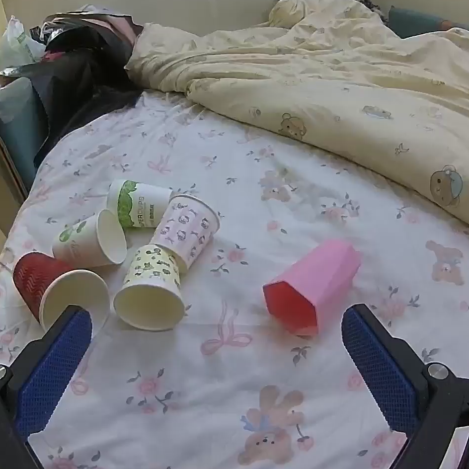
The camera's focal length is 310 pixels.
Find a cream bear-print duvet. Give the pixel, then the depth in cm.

(402, 104), 46.2 cm

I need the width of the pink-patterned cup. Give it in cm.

5.9

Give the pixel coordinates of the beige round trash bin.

Not visible

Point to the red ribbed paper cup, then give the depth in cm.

(46, 278), 26.5 cm

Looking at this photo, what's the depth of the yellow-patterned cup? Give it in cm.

26.9

